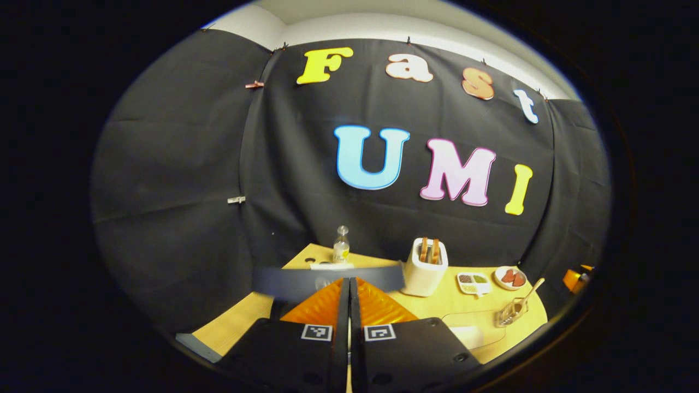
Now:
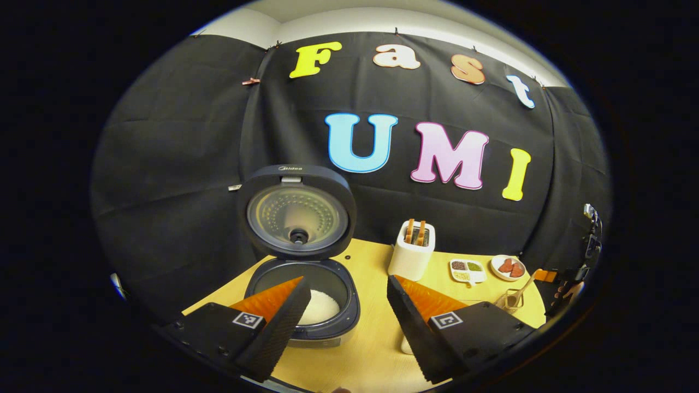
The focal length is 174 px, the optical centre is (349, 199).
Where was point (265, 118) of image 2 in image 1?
[269, 126]
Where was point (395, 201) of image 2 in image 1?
[402, 217]
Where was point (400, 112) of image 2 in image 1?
[412, 126]
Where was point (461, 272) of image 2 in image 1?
[468, 284]
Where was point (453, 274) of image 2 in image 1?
[461, 287]
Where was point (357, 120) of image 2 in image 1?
[369, 134]
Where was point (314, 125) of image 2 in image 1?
[322, 136]
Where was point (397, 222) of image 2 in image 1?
[405, 239]
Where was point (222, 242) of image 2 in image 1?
[221, 257]
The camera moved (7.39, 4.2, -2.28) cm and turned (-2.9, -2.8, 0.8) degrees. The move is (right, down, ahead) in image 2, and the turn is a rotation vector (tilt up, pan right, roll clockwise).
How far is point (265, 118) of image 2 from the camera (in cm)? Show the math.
Match in image 1: (269, 126)
Lens distortion: too large to triangulate
Depth ≈ 76.6 cm
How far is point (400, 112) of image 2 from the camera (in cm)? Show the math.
Match in image 1: (412, 126)
Lens distortion: too large to triangulate
Depth ≈ 63.9 cm
